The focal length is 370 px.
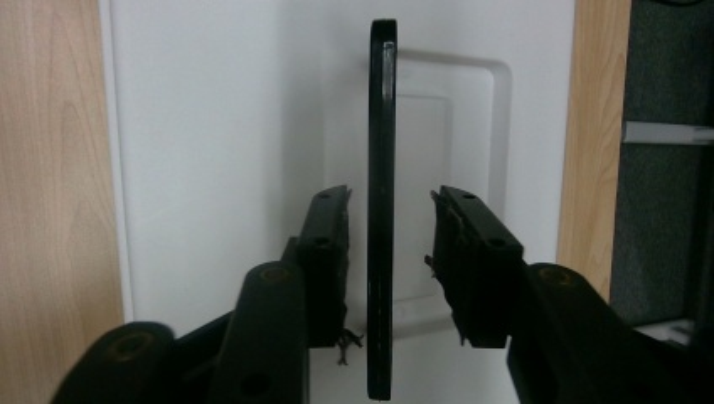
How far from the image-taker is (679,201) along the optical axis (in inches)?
53.01

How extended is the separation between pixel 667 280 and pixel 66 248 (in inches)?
71.38

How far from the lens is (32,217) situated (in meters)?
0.220

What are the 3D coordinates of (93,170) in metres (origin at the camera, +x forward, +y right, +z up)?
(0.227, -0.164, 0.019)

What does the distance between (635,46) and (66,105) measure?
1.500 meters

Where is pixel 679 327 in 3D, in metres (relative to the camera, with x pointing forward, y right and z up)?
(1.365, 1.212, -0.473)

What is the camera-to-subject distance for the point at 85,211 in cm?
22.8

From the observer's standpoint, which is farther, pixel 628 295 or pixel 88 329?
pixel 628 295

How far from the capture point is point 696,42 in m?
1.253

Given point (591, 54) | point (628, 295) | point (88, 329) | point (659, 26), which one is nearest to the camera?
point (88, 329)

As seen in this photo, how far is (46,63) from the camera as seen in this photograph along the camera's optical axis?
0.212 meters

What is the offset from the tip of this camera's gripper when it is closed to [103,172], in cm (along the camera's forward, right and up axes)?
(11.7, -16.8, 2.5)

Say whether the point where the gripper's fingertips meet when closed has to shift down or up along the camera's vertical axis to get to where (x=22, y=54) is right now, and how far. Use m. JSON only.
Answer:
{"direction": "up", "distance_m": 0.090}

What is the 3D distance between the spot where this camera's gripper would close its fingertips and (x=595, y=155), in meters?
0.351

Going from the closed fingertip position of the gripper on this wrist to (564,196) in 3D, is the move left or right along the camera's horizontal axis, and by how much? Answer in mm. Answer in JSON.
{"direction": "right", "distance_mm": 198}

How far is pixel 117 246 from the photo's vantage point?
0.776 feet

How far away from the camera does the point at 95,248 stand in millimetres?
233

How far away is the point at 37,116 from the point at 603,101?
0.462m

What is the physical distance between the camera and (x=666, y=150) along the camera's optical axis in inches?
50.58

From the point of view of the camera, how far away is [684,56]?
124.5cm

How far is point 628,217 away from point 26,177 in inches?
61.53

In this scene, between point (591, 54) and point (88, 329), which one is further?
point (591, 54)

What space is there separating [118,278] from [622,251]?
1519mm

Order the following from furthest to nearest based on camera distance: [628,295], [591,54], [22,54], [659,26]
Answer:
[628,295], [659,26], [591,54], [22,54]

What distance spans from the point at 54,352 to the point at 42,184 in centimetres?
10.8

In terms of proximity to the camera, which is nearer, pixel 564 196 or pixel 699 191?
pixel 564 196

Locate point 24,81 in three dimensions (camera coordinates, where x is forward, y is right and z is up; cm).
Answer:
(21.0, -19.1, 6.9)
